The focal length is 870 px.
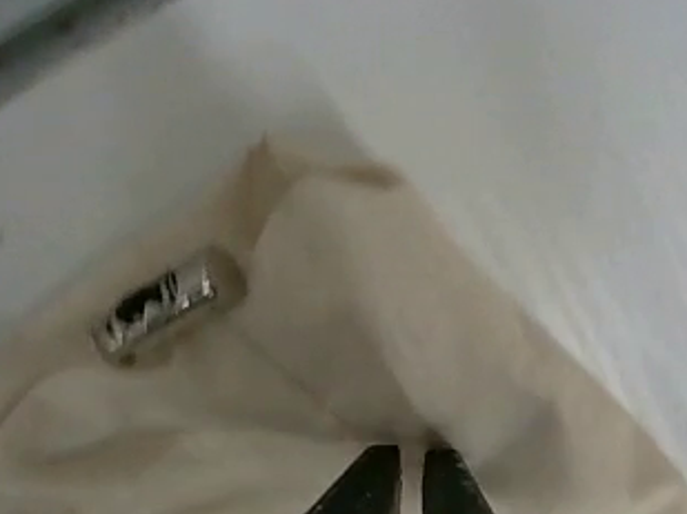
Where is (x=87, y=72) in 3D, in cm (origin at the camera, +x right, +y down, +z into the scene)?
(-3.9, -2.8, 14.6)

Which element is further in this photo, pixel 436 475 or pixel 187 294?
pixel 187 294

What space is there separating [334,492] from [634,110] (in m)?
0.087

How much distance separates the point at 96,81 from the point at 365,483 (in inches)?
3.00

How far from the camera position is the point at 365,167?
0.492 ft

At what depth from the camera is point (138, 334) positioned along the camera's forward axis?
0.145 m

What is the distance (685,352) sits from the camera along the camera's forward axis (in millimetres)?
161

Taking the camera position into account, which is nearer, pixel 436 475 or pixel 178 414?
pixel 436 475

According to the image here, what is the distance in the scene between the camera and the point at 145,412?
14.8 centimetres

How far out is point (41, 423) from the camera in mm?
146

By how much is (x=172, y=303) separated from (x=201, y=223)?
1.5 cm

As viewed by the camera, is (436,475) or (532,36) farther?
(532,36)

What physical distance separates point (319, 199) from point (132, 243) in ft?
0.108

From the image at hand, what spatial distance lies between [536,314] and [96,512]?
0.276 ft

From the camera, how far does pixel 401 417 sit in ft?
0.480

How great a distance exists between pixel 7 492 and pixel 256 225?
0.060 m

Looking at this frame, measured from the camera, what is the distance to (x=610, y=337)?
15.9cm

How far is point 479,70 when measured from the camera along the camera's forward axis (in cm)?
15.0

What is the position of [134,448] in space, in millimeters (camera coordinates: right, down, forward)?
(-35, 32, 148)

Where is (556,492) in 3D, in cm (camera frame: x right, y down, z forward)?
(3.9, 4.3, 15.3)

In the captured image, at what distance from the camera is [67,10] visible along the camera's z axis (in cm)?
15.5
